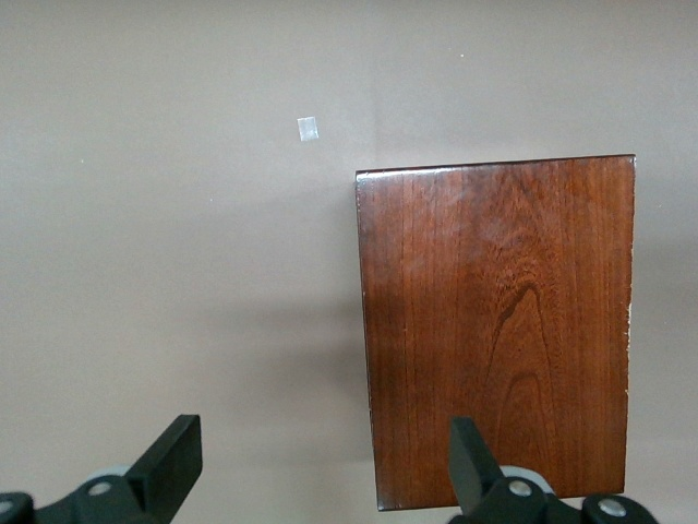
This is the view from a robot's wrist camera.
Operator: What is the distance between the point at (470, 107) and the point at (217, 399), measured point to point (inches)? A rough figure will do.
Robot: 22 in
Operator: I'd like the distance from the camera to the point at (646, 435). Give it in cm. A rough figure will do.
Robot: Somewhere near 65 cm.
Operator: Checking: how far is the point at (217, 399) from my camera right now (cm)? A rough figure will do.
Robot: I'd say 63 cm.
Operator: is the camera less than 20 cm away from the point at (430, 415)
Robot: No.
